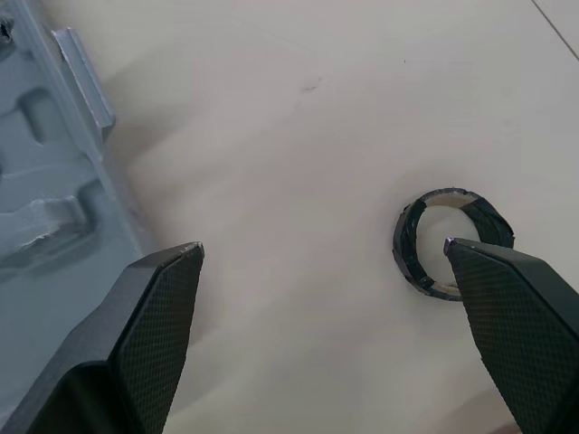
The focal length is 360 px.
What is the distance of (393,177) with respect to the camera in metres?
0.161

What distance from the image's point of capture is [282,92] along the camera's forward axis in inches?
6.64

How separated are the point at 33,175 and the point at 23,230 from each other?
0.078ft

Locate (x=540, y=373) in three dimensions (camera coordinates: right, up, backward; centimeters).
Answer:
(4.6, -2.9, -6.4)

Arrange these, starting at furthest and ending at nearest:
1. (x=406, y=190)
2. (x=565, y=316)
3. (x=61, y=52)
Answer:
(x=406, y=190) → (x=61, y=52) → (x=565, y=316)

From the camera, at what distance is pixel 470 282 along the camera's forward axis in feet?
0.295

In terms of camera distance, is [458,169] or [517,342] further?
[458,169]

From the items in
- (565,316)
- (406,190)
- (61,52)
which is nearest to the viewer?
(565,316)

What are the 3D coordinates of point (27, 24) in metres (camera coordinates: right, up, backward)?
(-0.108, 0.079, -0.146)

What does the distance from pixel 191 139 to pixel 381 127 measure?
0.287 ft

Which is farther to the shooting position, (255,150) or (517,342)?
(255,150)

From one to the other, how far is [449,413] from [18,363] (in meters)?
0.161

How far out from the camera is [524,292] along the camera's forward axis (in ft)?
0.224

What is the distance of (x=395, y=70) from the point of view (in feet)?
0.562

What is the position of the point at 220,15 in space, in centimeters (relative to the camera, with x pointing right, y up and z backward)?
(-3.4, 9.9, -17.5)

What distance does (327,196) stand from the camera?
159 mm

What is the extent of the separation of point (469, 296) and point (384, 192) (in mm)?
76

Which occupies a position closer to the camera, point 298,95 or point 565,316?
point 565,316

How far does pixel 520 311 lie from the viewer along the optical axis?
2.73 inches

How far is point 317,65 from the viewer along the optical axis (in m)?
0.172

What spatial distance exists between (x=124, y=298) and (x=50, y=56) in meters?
0.126

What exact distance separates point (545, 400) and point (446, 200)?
102 millimetres

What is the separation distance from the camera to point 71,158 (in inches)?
5.82
